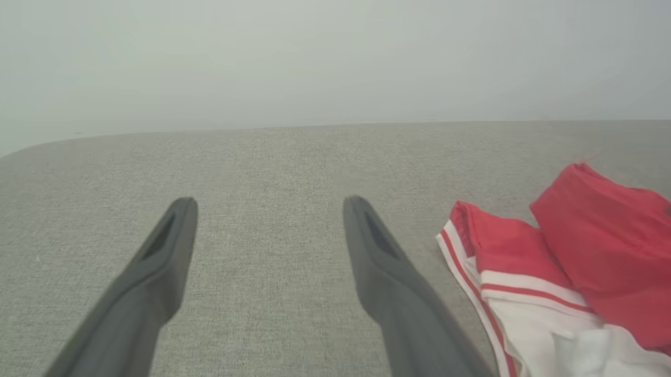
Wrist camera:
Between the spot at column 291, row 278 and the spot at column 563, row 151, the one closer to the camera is the spot at column 291, row 278.
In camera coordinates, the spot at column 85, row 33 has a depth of 55 cm.
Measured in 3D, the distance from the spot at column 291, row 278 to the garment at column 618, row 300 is 19 cm.
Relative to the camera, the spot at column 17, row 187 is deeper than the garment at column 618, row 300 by 14 cm.
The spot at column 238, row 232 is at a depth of 29 cm.
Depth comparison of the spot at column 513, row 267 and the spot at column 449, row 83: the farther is the spot at column 449, row 83.
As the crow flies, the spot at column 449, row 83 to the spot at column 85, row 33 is 62 cm.
